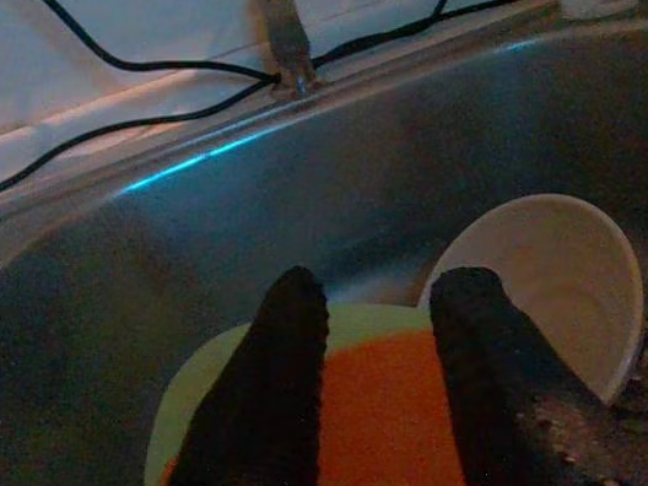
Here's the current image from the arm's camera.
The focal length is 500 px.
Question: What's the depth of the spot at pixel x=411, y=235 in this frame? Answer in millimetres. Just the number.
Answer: 400

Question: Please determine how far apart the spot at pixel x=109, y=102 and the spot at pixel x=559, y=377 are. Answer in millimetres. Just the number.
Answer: 398

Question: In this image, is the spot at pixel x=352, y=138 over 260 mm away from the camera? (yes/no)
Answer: yes

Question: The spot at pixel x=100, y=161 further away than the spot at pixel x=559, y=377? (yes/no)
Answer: yes

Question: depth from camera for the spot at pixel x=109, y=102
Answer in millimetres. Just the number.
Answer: 387

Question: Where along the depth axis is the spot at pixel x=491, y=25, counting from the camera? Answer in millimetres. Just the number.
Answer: 400

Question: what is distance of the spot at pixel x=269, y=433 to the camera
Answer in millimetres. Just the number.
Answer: 62

